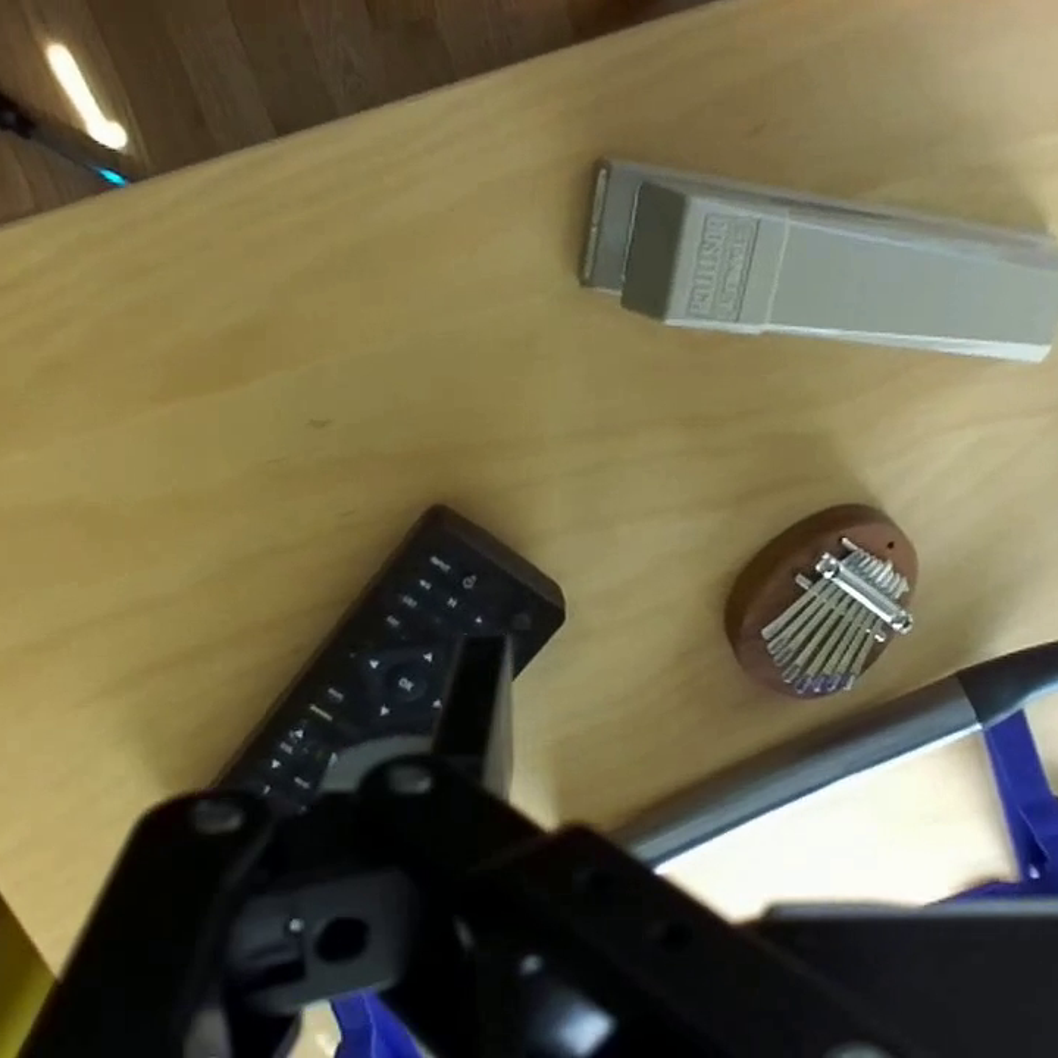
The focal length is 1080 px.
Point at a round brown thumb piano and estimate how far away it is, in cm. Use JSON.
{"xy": [825, 601], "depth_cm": 35.0}
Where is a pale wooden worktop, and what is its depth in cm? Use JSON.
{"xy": [241, 366], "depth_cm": 32.5}
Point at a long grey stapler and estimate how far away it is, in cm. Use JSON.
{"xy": [861, 265], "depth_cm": 28.0}
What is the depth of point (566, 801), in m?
0.396
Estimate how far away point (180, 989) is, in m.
0.085
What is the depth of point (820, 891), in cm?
42.5
